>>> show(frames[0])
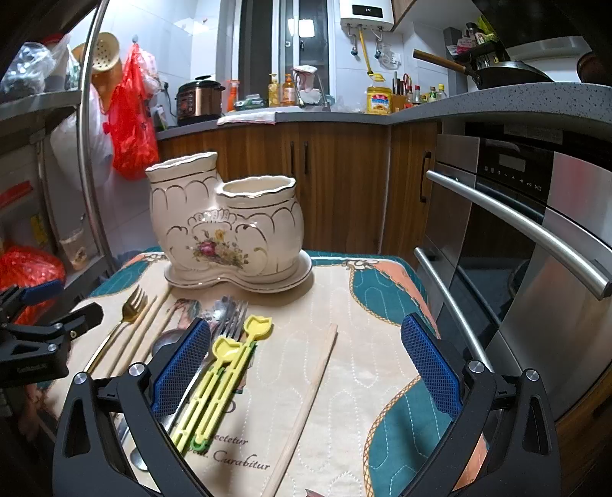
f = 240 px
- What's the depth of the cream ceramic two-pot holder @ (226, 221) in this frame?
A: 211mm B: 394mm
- A: 211mm
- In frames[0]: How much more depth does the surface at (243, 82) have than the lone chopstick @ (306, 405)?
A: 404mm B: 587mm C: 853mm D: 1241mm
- D: 1241mm
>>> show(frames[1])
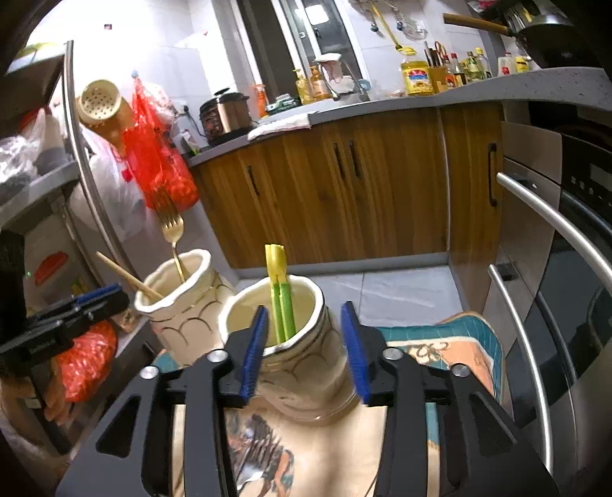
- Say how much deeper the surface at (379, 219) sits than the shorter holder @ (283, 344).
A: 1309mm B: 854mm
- B: 854mm
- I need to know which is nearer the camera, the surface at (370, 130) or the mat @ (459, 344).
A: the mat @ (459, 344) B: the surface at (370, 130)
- A: the mat @ (459, 344)
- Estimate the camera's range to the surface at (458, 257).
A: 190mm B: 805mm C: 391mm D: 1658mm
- B: 805mm
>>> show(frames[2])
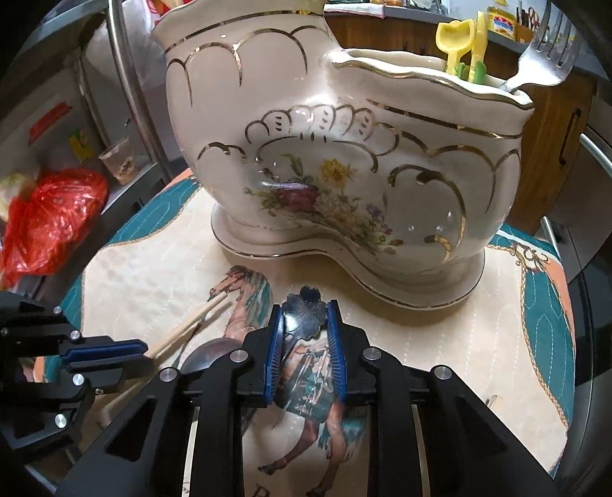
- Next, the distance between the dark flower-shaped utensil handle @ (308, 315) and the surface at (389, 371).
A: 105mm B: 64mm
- B: 64mm
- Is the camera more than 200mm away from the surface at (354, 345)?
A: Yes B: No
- B: No
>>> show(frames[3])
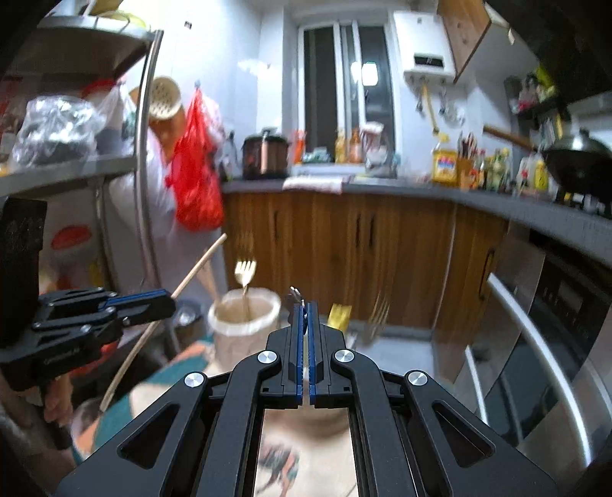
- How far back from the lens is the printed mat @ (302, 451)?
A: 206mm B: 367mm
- A: 206mm
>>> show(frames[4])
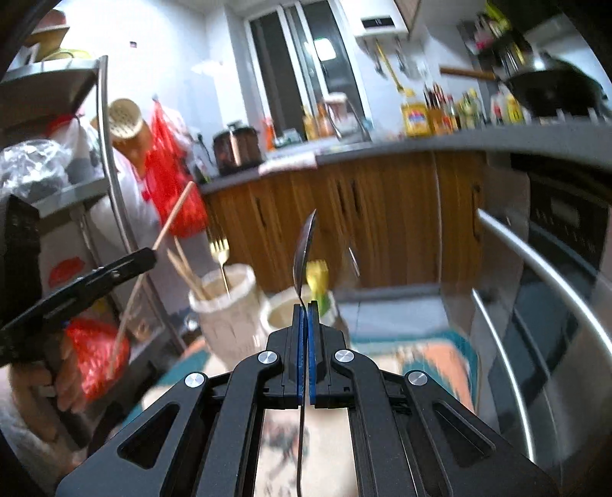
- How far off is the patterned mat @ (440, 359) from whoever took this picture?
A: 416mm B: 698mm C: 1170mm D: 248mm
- D: 248mm
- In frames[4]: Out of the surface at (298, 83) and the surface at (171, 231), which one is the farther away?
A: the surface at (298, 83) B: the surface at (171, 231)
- A: the surface at (298, 83)
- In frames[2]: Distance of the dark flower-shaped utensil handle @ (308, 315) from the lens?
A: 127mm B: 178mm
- A: 127mm
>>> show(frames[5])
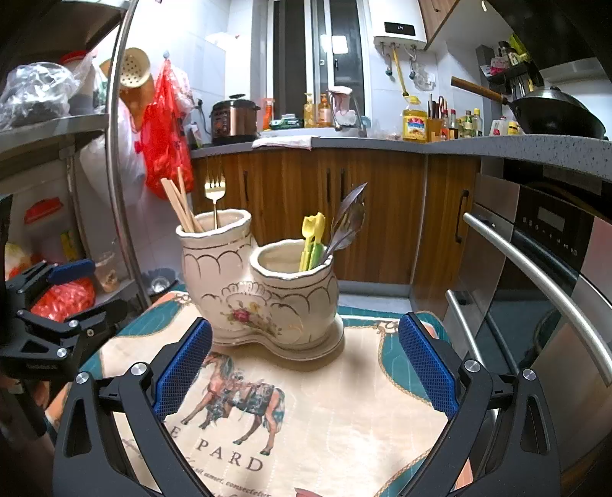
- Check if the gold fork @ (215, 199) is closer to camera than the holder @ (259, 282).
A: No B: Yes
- A: No
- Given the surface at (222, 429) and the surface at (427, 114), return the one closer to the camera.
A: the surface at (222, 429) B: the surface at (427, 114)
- A: the surface at (222, 429)
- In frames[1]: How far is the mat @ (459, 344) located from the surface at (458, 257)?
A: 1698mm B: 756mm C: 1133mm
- B: 756mm
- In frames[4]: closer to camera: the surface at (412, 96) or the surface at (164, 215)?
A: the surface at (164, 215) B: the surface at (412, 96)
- A: the surface at (164, 215)
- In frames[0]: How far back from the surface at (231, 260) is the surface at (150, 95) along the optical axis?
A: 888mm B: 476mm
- B: 476mm
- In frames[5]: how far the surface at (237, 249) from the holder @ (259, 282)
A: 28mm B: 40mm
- B: 40mm
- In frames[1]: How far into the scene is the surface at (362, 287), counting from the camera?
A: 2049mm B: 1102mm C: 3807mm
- B: 1102mm
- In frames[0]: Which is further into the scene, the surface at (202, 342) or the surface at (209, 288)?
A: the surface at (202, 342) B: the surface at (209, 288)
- B: the surface at (209, 288)
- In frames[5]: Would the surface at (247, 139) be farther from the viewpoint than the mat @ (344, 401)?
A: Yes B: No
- A: Yes
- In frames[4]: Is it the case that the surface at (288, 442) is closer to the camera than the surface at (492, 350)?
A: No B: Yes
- B: Yes
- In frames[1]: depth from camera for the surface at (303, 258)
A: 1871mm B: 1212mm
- B: 1212mm
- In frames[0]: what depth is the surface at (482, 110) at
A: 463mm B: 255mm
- B: 255mm
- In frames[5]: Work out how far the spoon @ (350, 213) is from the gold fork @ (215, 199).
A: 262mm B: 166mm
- B: 166mm
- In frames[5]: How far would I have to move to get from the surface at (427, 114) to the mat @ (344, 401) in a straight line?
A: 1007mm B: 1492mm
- B: 1492mm
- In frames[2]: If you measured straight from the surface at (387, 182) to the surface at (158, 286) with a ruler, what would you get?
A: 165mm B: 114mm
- A: 165mm
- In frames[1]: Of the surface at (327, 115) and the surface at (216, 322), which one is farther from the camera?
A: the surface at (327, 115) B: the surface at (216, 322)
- A: the surface at (327, 115)
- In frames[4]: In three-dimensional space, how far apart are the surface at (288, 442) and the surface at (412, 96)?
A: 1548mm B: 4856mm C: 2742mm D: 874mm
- A: 1548mm
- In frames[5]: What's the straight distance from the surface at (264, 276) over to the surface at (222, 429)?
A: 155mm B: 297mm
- A: 155mm
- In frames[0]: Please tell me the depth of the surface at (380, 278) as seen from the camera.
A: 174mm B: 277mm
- B: 277mm
